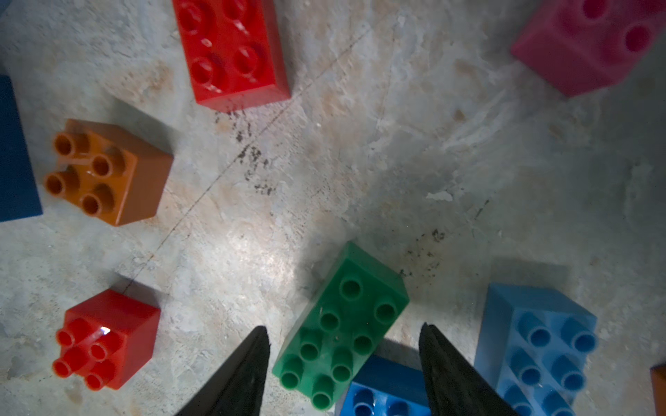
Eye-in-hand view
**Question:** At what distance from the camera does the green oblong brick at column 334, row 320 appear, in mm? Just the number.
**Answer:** 99

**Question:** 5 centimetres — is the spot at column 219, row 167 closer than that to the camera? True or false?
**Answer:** false

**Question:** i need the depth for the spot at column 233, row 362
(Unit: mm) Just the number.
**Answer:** 78

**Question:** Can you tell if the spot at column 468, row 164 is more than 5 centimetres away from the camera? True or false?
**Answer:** true

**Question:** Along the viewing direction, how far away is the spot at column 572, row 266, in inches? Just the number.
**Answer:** 4.3

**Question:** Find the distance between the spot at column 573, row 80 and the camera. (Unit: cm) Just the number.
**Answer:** 8.8

